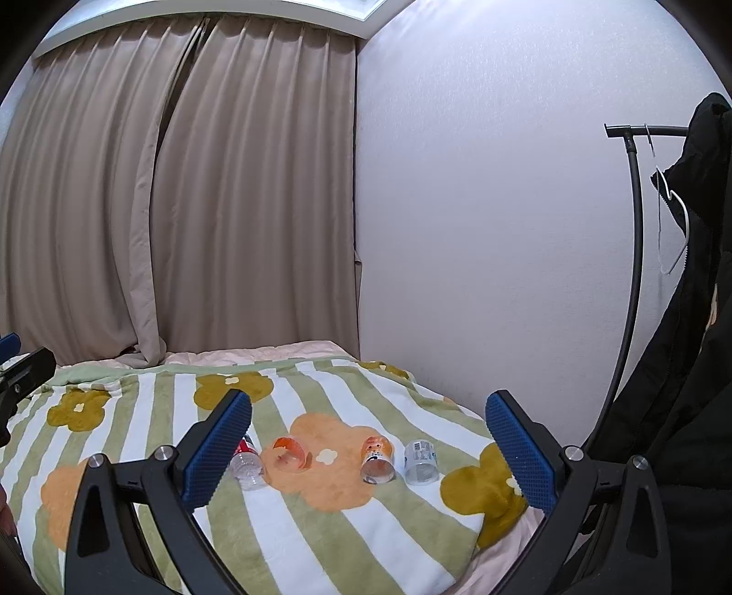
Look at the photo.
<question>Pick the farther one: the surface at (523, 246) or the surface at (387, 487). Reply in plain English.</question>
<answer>Between the surface at (387, 487) and the surface at (523, 246), the one that lies farther from the camera is the surface at (523, 246).</answer>
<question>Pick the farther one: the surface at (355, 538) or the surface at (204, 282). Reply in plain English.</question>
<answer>Between the surface at (204, 282) and the surface at (355, 538), the one that lies farther from the camera is the surface at (204, 282).</answer>
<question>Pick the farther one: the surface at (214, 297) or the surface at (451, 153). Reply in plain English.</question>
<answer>Between the surface at (451, 153) and the surface at (214, 297), the one that lies farther from the camera is the surface at (214, 297).</answer>
